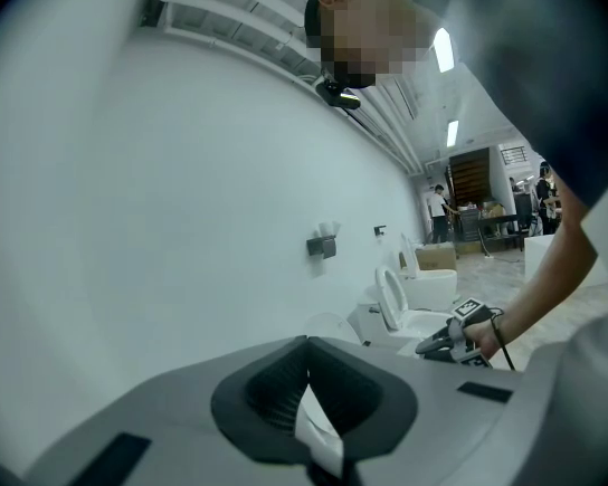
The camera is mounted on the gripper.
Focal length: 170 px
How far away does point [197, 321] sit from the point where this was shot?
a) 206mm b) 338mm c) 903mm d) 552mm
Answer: d
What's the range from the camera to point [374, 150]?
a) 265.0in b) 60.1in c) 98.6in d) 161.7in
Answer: c
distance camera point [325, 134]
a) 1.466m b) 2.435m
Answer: a
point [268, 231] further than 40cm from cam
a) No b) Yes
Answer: b
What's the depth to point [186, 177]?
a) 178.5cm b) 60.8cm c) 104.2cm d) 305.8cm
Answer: b
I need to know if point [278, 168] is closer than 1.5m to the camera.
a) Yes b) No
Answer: a
